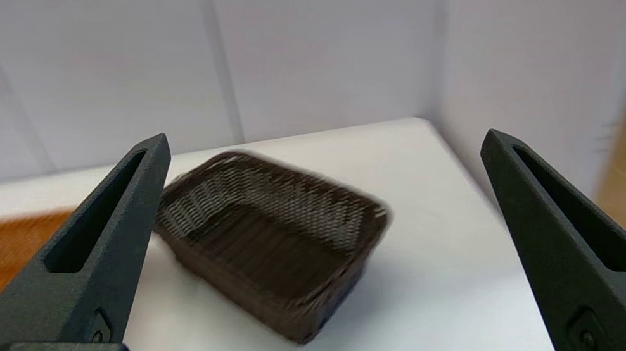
**Question:** Camera-to-spot at (594, 296) range in centimetres? Answer in JSON.
**Answer:** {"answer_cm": 8.5}

**Question:** Tell me the distance from the camera to the spot at (199, 60). Answer in centimetres. Answer in JSON.
**Answer:** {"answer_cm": 56.5}

**Question:** What is the depth value of the spot at (224, 90) in centimetres? Answer in JSON.
**Answer:** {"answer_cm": 60.0}

**Question:** Estimate the real-world distance between the spot at (224, 90) and the spot at (594, 296). Answer in centimetres. Answer in JSON.
**Answer:** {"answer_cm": 56.8}

**Question:** Not the pixel distance, the real one: how far is the spot at (369, 231) from the spot at (260, 33) in centimetres? Answer in JSON.
**Answer:** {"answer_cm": 33.0}

**Question:** What's the as-the-crow-flies distance from the spot at (0, 234) to the spot at (199, 60) in centimetres? Answer in JSON.
**Answer:** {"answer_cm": 34.2}

**Question:** Need to know how much deeper the spot at (260, 33) is than the spot at (369, 231). Answer in centimetres. Answer in JSON.
**Answer:** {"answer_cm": 17.8}

